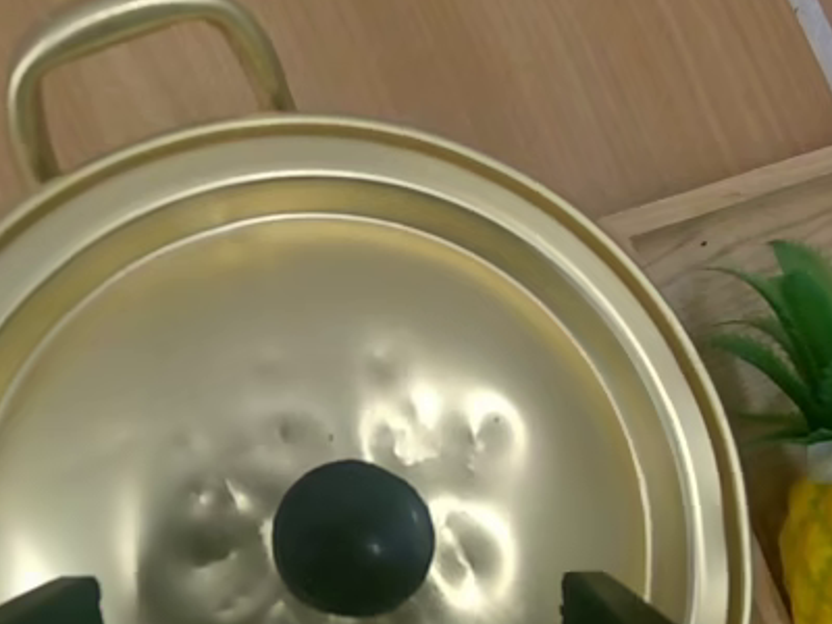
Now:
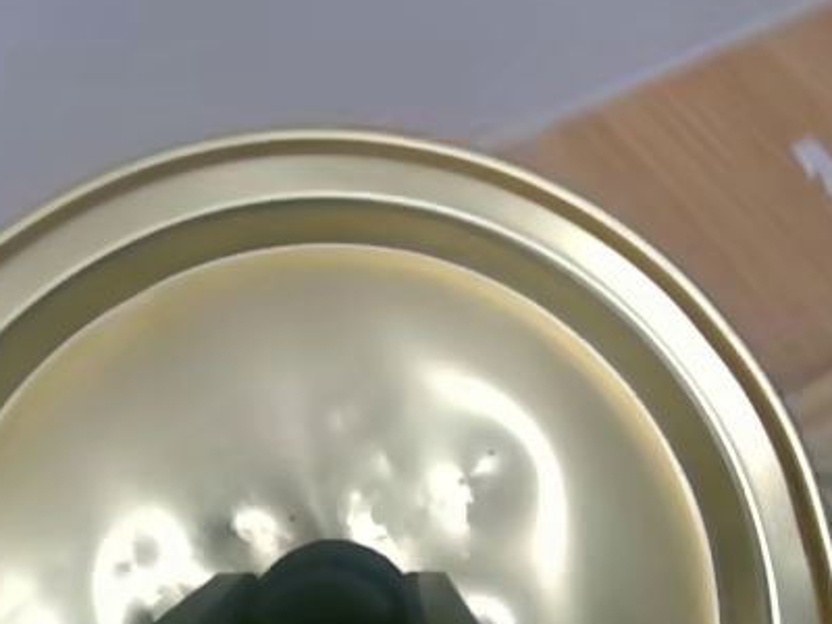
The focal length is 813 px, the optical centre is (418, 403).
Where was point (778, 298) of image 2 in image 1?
[708, 87]
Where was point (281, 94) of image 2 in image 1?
out of view
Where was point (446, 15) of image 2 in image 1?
out of view
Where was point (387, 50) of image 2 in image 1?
out of view
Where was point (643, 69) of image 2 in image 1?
out of view
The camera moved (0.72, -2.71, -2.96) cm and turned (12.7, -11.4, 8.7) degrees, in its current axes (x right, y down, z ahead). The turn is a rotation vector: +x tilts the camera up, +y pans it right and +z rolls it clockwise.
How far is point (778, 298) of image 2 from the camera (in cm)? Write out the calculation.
Match in image 1: (708, 87)
Lens distortion: small
With the camera's turn undone = (708, 87) rotated by (-12.7, 11.4, -8.7) degrees = (838, 210)
Parallax in y = 210 - 298 = -88 px
Pixels from centre = 210 - 403 = -193 px
Depth = (focal length · move down - pixels from centre · move ahead) / parallax = (813 · (-2.71) - (-193) · (-2.96)) / (-88) = (-2203.23 - 571.28) / (-88) = -2774.51 / (-88) = 31.5 cm
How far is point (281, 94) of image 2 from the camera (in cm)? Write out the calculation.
Match in image 1: out of view, so can't triangulate
Depth by eye ≈ 34.4 cm
